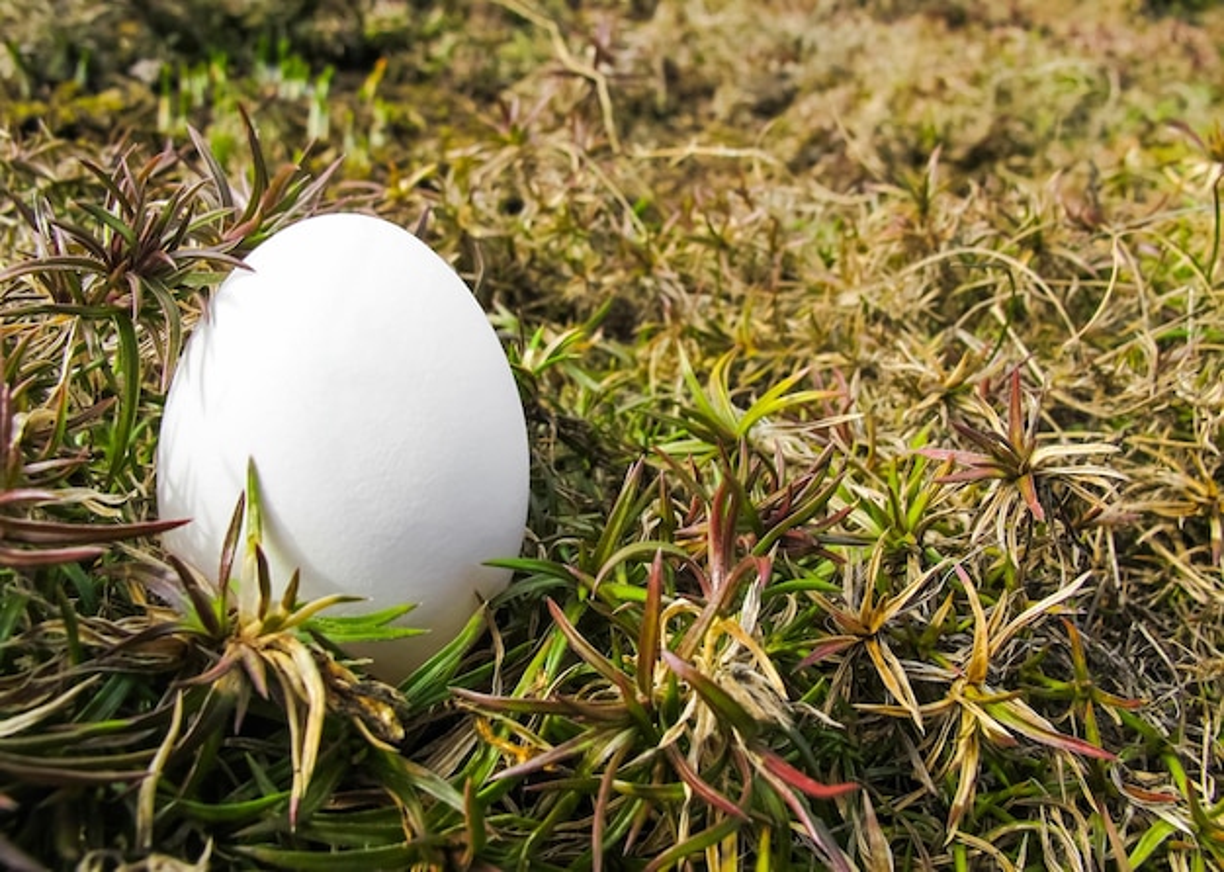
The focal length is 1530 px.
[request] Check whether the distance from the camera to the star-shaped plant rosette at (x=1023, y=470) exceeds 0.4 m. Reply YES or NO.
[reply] NO
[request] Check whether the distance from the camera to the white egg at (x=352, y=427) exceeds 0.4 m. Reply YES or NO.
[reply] NO
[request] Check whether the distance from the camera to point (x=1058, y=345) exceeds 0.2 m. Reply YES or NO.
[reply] YES
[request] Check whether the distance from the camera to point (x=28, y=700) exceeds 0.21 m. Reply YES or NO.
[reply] NO
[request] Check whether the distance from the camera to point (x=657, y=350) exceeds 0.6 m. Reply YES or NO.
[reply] NO
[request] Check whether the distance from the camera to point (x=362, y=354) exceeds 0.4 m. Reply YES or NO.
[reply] NO
